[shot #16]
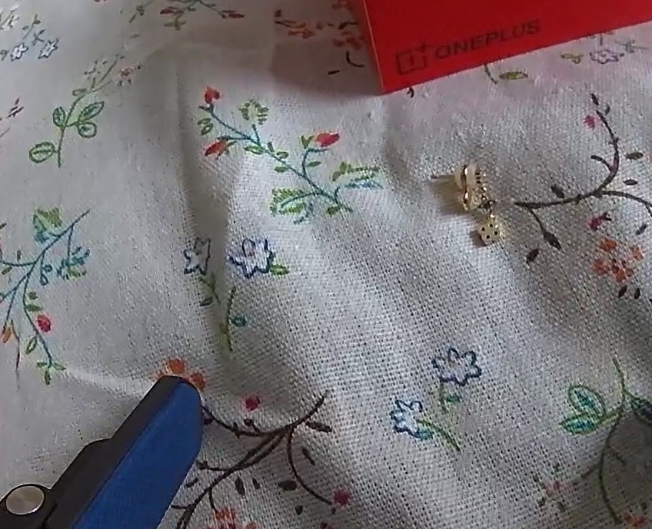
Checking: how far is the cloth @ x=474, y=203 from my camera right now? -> 12.5 centimeters
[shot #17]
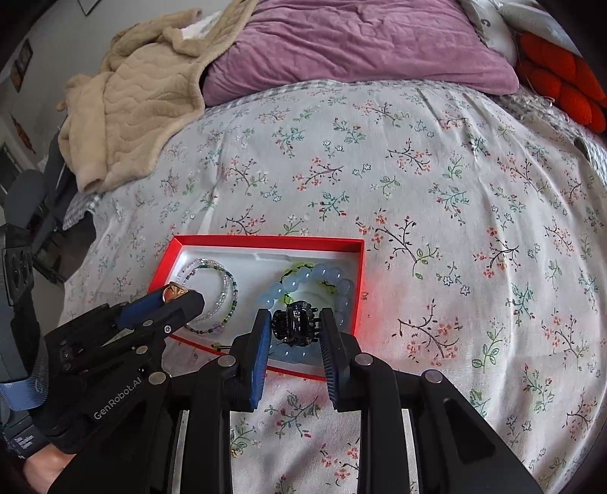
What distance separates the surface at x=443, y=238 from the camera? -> 18.5 centimeters
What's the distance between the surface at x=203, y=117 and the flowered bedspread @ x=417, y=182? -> 49.3 centimeters
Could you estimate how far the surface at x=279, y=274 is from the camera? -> 18.0 centimeters
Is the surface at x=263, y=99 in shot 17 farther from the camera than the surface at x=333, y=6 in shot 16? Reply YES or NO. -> YES
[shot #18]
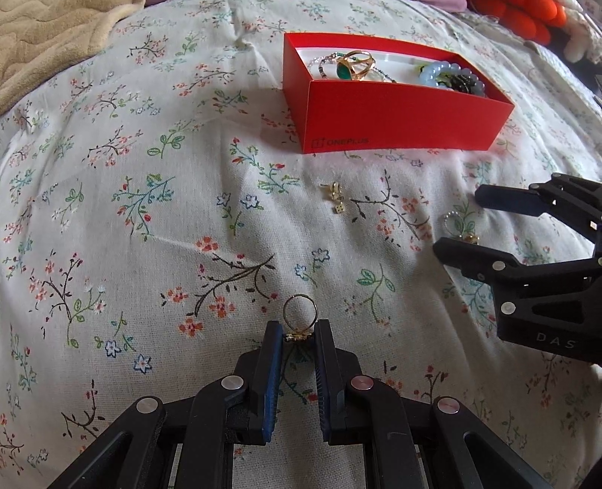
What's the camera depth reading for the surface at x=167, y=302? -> 12.6 centimeters
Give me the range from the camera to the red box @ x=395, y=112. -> 16.0 centimeters
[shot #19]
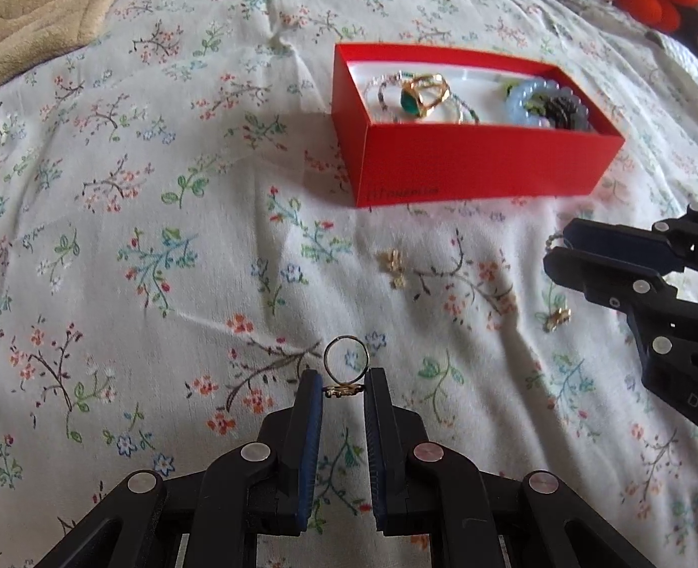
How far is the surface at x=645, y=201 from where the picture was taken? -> 22.3 centimeters
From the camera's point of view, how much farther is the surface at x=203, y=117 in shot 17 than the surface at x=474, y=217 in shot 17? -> 27.1 centimeters
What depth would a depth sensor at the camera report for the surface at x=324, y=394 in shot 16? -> 11.2 centimeters
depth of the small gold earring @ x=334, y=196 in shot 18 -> 16.4 centimeters
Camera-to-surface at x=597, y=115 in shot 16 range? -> 12.5 centimeters
